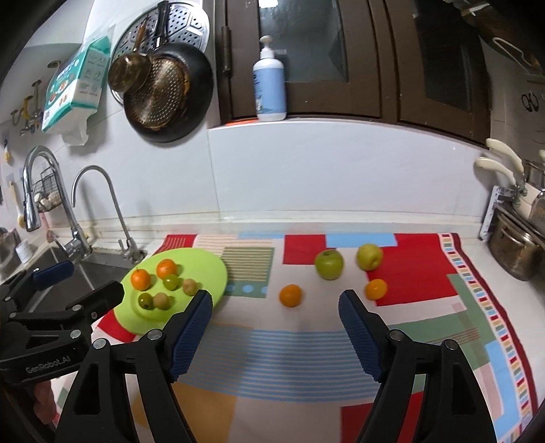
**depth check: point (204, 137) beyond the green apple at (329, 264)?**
Yep

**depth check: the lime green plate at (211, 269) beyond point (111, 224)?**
Nope

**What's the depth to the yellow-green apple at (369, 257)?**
Somewhere near 33.2 cm.

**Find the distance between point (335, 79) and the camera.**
Looks like 35.5 cm.

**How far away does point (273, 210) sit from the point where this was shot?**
Somewhere near 45.0 cm.

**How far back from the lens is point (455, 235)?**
37.5 cm, roughly.

